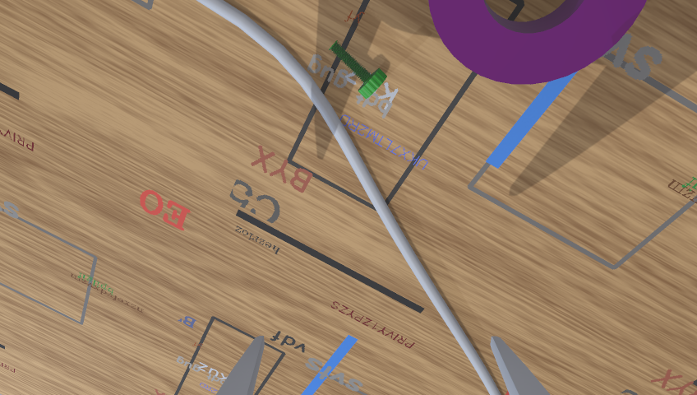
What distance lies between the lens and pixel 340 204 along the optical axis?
221mm

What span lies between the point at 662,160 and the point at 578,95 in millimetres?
43

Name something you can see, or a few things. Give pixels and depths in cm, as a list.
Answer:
- bolt [361,72]: 17.8 cm

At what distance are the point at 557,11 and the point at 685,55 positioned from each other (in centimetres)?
4.7

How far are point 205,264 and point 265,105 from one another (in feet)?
0.354

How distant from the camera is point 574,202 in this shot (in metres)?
0.196

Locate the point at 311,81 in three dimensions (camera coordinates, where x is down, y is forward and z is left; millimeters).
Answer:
(-47, 188, 15)

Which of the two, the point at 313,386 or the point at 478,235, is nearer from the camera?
the point at 478,235

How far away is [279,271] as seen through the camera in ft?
0.828

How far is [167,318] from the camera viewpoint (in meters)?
0.294

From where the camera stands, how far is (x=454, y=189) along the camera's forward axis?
0.205 metres

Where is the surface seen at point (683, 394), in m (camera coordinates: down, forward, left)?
(0.101, 0.238, -0.172)

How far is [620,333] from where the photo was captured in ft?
0.742

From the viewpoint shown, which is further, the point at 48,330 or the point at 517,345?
the point at 48,330

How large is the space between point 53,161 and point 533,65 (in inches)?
9.36

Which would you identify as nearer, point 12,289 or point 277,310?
point 277,310

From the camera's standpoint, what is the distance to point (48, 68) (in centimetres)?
21.6

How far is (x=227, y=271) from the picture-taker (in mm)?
261
